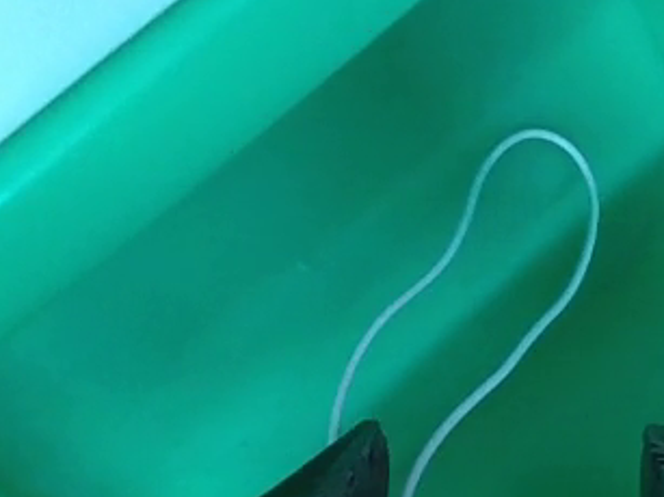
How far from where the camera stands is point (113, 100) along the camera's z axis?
79 mm

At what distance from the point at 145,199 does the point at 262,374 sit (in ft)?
0.33

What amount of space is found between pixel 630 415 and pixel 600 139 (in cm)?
5.6

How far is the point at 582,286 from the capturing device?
189 mm

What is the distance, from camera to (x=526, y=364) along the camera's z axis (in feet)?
0.61

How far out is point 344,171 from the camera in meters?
0.17

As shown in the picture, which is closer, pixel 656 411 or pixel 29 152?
pixel 29 152

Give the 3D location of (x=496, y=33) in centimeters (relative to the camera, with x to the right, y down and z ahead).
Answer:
(3.0, -3.9, 16.8)

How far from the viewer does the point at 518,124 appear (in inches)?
6.92

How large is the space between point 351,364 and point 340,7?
111mm

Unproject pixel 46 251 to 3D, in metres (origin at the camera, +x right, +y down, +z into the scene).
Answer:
(-0.022, 0.001, 0.082)

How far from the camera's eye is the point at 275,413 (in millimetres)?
183

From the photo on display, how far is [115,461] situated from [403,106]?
0.269ft

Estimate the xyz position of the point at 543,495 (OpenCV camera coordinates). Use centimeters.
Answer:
(3.8, 4.4, 16.1)

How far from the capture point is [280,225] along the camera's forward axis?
6.72 inches

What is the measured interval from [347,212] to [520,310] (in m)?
0.04

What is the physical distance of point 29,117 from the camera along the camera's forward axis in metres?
0.08

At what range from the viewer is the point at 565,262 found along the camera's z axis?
0.19m
